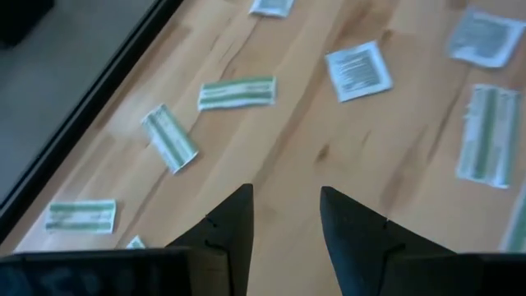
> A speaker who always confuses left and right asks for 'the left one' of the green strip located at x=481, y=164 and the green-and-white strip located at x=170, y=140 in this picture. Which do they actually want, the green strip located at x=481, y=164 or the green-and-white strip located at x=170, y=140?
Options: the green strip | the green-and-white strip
the green strip
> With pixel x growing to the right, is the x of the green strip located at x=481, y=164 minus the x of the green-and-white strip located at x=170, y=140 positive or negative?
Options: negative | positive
positive
